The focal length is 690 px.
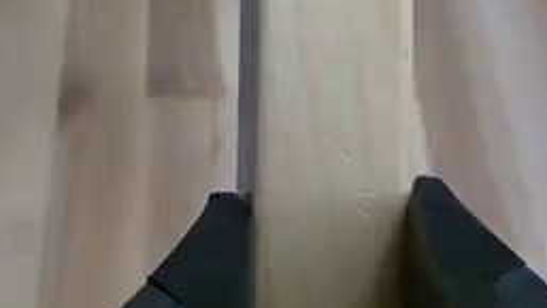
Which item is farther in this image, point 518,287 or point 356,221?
point 356,221

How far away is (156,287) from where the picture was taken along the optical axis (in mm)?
75

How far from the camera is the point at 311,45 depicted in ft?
0.347

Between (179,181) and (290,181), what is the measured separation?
218mm

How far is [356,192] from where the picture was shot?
10.3 cm

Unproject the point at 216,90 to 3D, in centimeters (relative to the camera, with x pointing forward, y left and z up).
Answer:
(33.8, 2.9, 3.1)

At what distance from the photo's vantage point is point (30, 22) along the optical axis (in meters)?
0.351

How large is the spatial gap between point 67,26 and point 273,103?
0.907ft

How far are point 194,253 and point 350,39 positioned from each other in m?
0.044

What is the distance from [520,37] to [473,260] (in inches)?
11.94

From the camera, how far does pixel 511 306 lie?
0.071 metres

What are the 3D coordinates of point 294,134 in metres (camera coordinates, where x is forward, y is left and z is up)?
(0.103, -0.003, 0.003)

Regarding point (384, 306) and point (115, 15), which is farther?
point (115, 15)

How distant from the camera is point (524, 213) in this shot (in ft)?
1.034

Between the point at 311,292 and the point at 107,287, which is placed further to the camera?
the point at 107,287

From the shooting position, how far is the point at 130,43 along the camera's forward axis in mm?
348

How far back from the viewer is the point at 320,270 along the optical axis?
10.2cm

